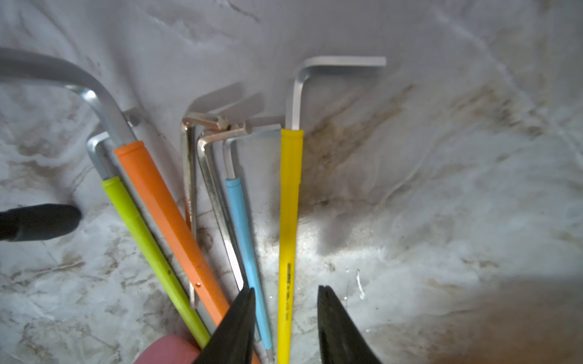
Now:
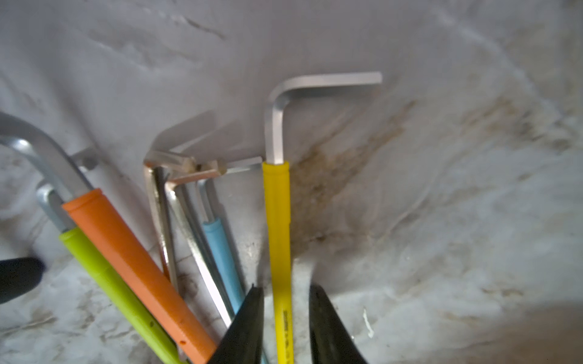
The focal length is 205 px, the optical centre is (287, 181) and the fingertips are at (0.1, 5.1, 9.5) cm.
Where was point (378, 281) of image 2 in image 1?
[371, 245]
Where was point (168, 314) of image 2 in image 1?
[188, 257]
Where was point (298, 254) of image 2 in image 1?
[304, 215]
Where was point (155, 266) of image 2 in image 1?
[180, 215]
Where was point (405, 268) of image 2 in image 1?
[396, 235]
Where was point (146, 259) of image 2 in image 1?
[175, 206]
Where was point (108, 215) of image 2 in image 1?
[149, 163]
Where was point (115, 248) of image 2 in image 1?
[151, 192]
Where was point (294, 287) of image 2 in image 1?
[298, 246]
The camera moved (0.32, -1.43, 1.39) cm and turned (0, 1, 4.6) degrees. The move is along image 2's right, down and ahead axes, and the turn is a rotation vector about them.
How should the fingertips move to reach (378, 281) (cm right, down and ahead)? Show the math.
In image 1: (371, 245)
Lens distortion: small
Corrected for the turn = (371, 245) rotated by (0, -1, -4.6) degrees = (372, 238)
Parallax in y = 238 − 281 = -43 px
Pixels from centre = 238 − 181 = 57 px
Depth = (focal length × move down − pixels from centre × move ahead) / parallax = (205 × (-1.43) − 57 × 1.39) / (-43) = (-293.15 − 79.23) / (-43) = -372.38 / (-43) = 8.7 cm
Right of the camera ≈ 3.8 cm
Down from the camera ≈ 4.0 cm
Offset = (right, down, depth) − fingertips = (3.8, 4.0, 8.7) − (0.1, 5.1, 9.5) = (3.7, -1.1, -0.8) cm
If I closed now, would that point be between the fingertips? maybe
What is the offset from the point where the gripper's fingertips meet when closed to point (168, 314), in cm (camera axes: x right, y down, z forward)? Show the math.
In image 1: (188, 257)
Lens distortion: small
Corrected for the turn = (188, 257) rotated by (0, -1, -4.6) degrees = (190, 266)
Parallax in y = 266 − 314 = -48 px
Pixels from centre = 266 − 181 = 85 px
Depth = (focal length × move down − pixels from centre × move ahead) / parallax = (205 × (-1.43) − 85 × 1.39) / (-48) = (-293.15 − 118.15) / (-48) = -411.3 / (-48) = 8.6 cm
Right of the camera ≈ -5.0 cm
Down from the camera ≈ 5.2 cm
Offset = (right, down, depth) − fingertips = (-5.0, 5.2, 8.6) − (0.1, 5.1, 9.5) = (-5.1, 0.1, -0.9) cm
If I closed now, would that point be between the fingertips? no
